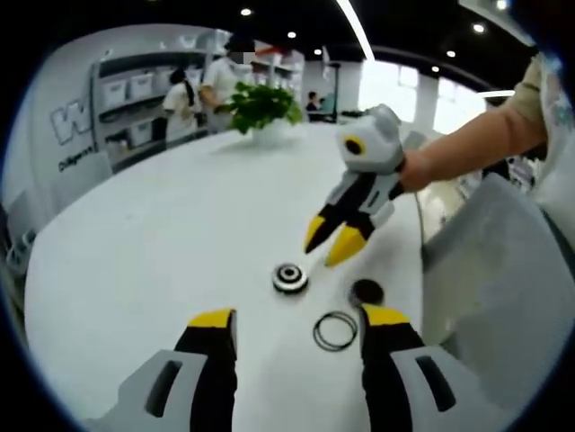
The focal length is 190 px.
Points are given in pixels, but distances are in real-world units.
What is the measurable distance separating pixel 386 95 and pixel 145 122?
16.168 feet

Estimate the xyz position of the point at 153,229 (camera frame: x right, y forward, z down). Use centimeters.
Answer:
(-27.9, 30.5, 1.7)

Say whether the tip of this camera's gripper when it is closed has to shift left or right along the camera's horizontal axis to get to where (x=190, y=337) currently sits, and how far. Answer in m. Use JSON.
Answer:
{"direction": "left", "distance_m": 0.053}

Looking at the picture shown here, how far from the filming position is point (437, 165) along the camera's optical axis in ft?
0.701

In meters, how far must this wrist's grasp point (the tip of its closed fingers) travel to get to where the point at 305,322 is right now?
0.089

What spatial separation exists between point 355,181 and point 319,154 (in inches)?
20.13

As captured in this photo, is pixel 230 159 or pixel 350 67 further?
pixel 350 67

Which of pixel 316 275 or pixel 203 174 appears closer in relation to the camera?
pixel 316 275

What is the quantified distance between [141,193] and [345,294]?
0.590 meters

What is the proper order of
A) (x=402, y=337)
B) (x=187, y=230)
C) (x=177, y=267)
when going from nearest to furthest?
(x=402, y=337) → (x=177, y=267) → (x=187, y=230)

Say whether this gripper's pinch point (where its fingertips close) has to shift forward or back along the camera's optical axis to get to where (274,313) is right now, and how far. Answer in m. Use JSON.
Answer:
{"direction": "forward", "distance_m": 0.080}

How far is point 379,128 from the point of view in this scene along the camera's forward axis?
0.176 m

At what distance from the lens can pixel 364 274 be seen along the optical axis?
0.241 metres

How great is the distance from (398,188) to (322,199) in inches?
8.69

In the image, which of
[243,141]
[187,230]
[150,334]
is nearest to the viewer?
[150,334]

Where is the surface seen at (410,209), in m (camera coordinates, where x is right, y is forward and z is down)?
(0.276, 0.391, -0.029)

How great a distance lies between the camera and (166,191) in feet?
1.448

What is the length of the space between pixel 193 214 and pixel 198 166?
324 millimetres

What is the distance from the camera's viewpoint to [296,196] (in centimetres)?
41.4

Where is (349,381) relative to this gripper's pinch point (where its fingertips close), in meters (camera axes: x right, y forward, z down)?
(0.050, 0.014, 0.095)

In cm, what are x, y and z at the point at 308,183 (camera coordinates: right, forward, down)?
(3.8, 47.4, -9.6)

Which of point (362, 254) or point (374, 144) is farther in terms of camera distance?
point (362, 254)

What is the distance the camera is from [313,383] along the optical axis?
0.427 ft

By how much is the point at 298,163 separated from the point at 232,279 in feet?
1.524

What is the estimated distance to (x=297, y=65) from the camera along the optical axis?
10.755 feet

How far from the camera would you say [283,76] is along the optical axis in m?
3.112

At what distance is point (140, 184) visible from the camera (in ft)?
1.640
